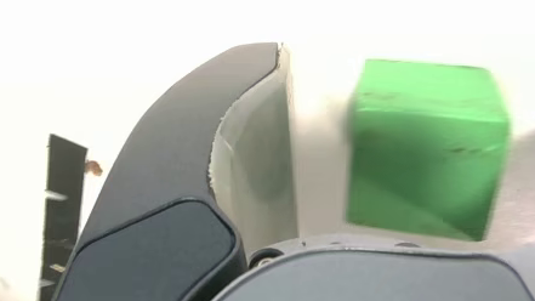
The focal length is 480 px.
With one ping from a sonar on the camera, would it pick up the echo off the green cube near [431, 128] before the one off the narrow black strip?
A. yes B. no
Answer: A
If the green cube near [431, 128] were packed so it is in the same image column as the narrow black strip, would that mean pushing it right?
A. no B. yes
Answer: A
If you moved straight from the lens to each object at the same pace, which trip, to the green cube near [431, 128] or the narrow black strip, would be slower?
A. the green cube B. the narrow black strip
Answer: B
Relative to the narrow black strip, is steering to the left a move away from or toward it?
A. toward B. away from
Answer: A
